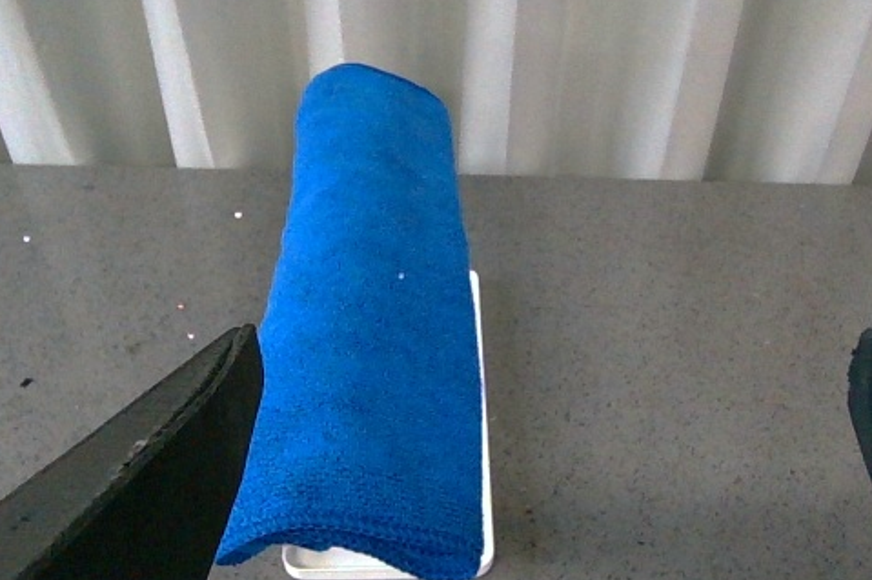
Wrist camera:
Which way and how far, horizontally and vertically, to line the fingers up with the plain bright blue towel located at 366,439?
Adjust 5.3 centimeters left and 14.6 centimeters down.
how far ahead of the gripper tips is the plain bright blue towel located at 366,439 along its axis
11.8 centimeters in the pointing direction.
